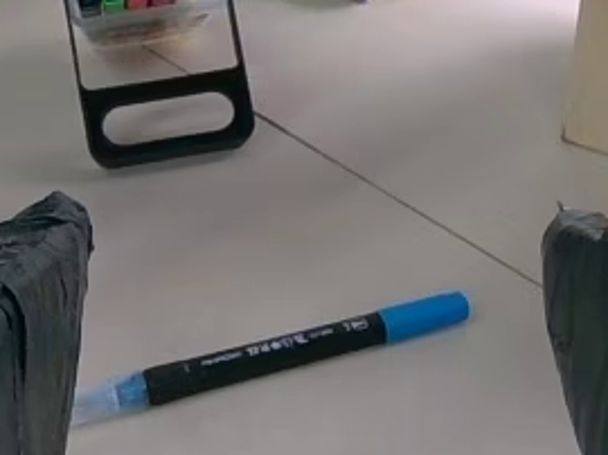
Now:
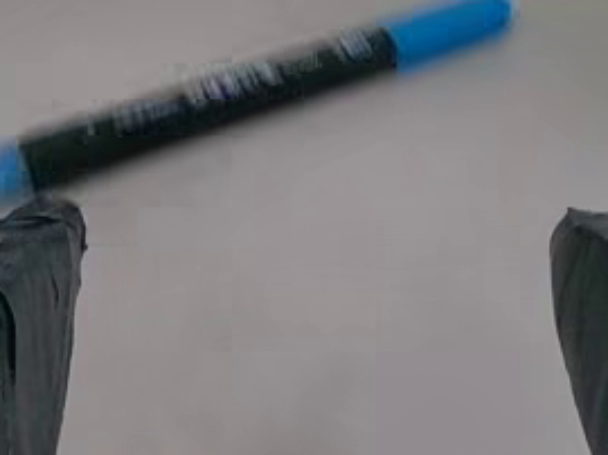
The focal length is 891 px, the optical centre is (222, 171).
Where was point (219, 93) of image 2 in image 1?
[267, 348]
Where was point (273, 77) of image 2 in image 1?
[302, 339]
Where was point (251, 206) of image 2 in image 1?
[279, 425]
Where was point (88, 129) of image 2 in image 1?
[185, 366]
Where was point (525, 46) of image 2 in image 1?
[478, 331]
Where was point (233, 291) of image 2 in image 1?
out of view
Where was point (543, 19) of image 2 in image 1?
[496, 312]
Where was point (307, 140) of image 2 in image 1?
[321, 386]
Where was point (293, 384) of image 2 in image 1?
out of view
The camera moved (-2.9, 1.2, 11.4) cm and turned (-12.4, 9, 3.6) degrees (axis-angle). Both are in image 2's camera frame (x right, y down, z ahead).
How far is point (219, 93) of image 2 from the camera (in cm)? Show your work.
In image 1: (267, 348)
Lens distortion: small
Without the rotation = (267, 348) rotated by (12.4, -9, -3.6) degrees = (132, 154)
Shift in x = 132 - 219 = -87 px
Pixels from centre = 132 - 222 = -90 px
Depth = (focal length * move right - pixels from centre * move ahead) / shift = (891 * (-2.9) - (-90) * 11.4) / (-87) = (-2583.9 - (-1026)) / (-87) = -1557.9 / (-87) = 17.9 cm
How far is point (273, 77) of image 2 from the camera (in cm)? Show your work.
In image 1: (302, 339)
Lens distortion: small
Without the rotation = (302, 339) rotated by (12.4, -9, -3.6) degrees = (165, 143)
Shift in x = 165 - 273 = -108 px
Pixels from centre = 165 - 222 = -57 px
Depth = (focal length * move right - pixels from centre * move ahead) / shift = (891 * (-2.9) - (-57) * 11.4) / (-108) = (-2583.9 - (-649.8)) / (-108) = -1934.1 / (-108) = 17.9 cm
